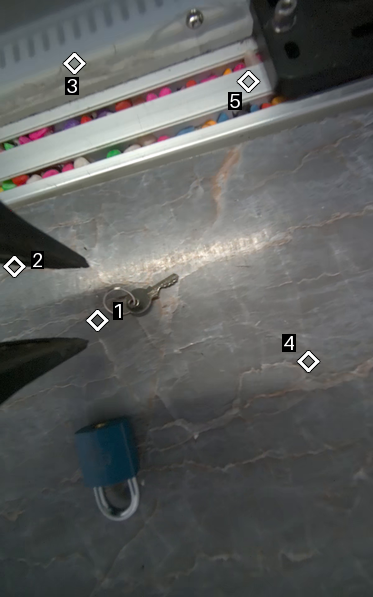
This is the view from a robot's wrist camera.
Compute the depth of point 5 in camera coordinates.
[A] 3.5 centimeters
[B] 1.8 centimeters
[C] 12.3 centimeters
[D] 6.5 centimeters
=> C
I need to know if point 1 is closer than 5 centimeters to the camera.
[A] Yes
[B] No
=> B
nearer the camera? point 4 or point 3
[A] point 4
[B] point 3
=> A
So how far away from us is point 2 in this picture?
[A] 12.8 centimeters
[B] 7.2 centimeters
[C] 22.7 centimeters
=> A
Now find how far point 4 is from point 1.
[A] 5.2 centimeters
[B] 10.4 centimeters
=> B
